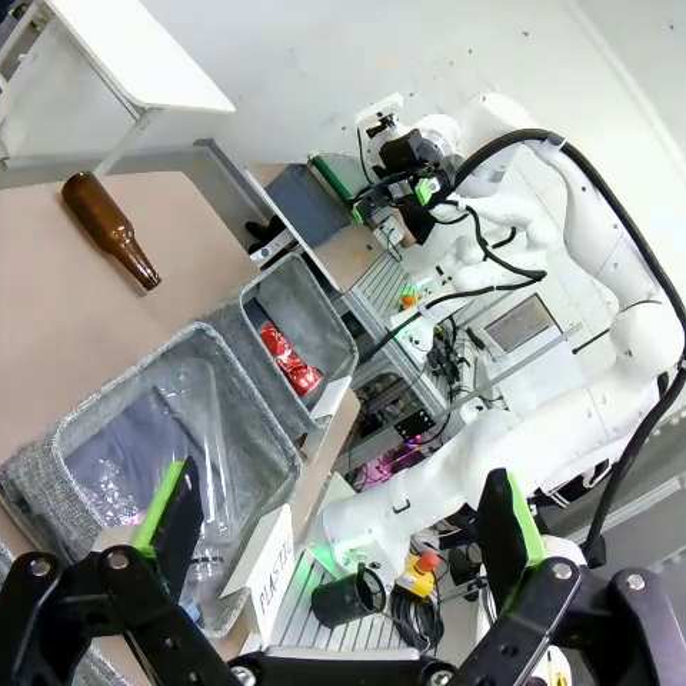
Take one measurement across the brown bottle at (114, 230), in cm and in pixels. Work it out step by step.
Actual span ~ 5.5 cm
Edges: (97, 244), (128, 220)
Span in the image = sqrt((128 - 97)**2 + (244 - 220)**2) = 39 px
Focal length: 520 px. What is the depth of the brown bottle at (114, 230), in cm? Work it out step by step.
Distance = focal length * actual span / span in the image = 520 * 5.5 / 39 = 73.3 cm
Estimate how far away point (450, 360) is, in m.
1.76
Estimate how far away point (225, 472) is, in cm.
59.9
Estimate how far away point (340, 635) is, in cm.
78.5
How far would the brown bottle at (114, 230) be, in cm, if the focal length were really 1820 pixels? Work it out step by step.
Distance = focal length * actual span / span in the image = 1820 * 5.5 / 39 = 256.7 cm
